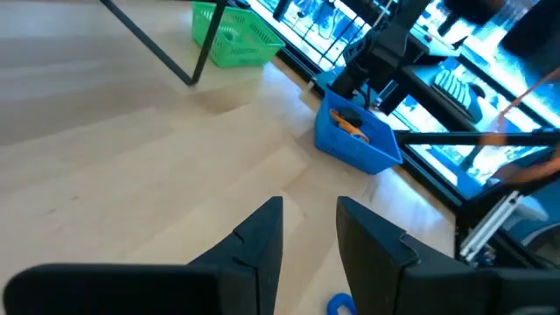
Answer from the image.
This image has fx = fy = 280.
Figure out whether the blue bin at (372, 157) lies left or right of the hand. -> right
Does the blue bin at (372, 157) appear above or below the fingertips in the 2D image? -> above
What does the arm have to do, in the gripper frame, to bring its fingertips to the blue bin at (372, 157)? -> 137 millimeters to the right, then 100 millimeters down, then 348 millimeters forward
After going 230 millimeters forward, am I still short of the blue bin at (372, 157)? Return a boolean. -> true
